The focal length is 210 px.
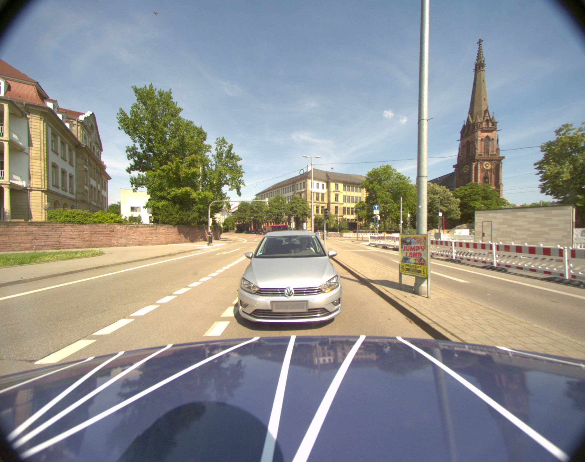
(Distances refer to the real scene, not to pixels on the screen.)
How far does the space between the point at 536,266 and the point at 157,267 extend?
17.9m

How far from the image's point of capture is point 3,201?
72.9 feet

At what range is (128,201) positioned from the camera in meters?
68.3

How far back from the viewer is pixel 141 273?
29.2ft

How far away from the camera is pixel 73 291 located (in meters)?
6.22

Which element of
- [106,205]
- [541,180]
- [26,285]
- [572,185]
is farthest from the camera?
[106,205]

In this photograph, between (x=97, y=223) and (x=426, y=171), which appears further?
(x=97, y=223)

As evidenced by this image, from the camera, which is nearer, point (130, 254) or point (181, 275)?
point (181, 275)

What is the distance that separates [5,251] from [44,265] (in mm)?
9846

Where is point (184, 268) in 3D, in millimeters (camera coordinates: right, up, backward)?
(-5253, -1678, -9864)

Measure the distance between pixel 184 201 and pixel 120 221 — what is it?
272 inches

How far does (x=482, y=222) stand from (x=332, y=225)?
5193 cm

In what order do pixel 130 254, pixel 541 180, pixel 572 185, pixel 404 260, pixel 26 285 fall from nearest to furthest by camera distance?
pixel 404 260 < pixel 26 285 < pixel 130 254 < pixel 572 185 < pixel 541 180

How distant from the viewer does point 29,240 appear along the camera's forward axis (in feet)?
50.2

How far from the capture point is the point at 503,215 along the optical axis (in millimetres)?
12263

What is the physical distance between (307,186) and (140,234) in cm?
5468

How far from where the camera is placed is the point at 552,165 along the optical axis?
35.0 metres

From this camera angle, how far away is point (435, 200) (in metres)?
55.2

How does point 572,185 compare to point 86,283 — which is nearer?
point 86,283

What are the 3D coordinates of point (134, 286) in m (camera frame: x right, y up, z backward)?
(-5.22, -1.73, -6.74)

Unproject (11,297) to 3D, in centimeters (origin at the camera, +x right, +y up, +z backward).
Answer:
(-785, -180, -572)

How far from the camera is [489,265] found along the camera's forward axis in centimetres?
850

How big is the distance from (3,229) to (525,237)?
33.5 meters
